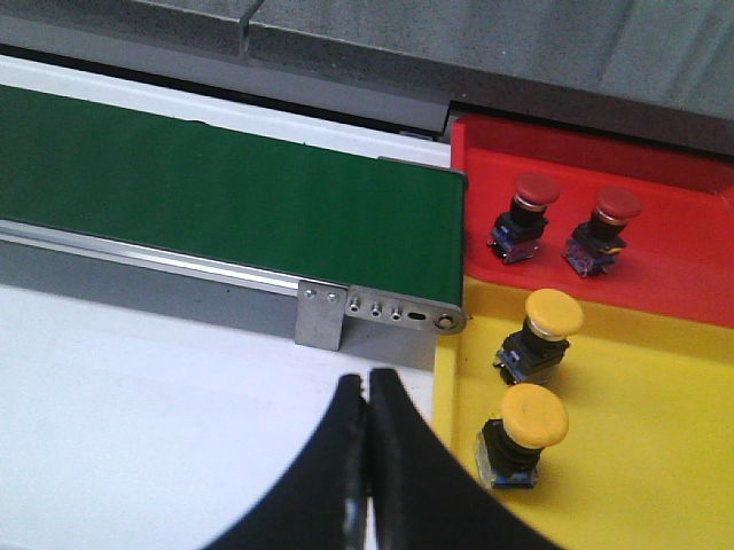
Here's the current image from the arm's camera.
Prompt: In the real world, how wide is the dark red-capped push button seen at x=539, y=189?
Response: 35 millimetres

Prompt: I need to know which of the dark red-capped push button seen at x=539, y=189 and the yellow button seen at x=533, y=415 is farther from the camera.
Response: The dark red-capped push button

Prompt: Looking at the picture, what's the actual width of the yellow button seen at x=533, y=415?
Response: 36 millimetres

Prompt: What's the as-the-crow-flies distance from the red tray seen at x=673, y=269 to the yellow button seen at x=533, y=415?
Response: 299 millimetres

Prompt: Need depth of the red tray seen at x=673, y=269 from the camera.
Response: 526 millimetres

